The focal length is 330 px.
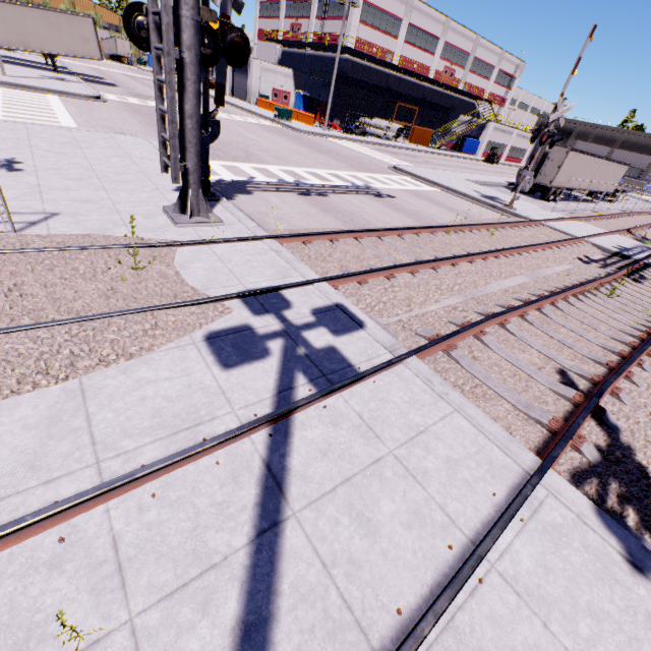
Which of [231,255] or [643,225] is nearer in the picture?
[231,255]

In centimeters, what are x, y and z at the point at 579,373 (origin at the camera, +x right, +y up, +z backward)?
(454, -86, -582)

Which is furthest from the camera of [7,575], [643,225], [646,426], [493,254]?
[643,225]

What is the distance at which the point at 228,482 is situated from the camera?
2.93 meters

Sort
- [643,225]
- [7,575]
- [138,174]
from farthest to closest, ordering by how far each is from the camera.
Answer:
1. [643,225]
2. [138,174]
3. [7,575]

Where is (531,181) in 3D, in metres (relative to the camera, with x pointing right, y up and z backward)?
(10.80, 7.54, -17.06)

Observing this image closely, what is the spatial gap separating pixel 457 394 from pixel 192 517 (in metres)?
3.50

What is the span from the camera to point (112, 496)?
104 inches

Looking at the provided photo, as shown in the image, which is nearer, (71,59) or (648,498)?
(648,498)

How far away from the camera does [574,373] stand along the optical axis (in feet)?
19.3

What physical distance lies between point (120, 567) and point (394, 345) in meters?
4.05

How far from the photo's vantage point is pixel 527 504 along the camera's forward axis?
337 cm

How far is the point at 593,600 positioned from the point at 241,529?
9.92ft

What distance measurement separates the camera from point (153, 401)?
3.45 metres

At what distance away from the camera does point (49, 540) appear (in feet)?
7.69

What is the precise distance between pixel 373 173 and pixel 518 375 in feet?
58.2

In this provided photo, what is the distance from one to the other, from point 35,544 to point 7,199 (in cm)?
731

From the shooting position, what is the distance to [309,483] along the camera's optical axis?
3074 mm

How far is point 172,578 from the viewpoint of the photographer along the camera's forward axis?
2.31m

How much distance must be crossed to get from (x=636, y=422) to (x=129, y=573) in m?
6.86

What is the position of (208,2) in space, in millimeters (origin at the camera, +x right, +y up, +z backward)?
(-2473, 6798, -6852)

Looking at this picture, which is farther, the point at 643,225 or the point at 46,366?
the point at 643,225

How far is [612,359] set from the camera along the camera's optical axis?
6617 mm
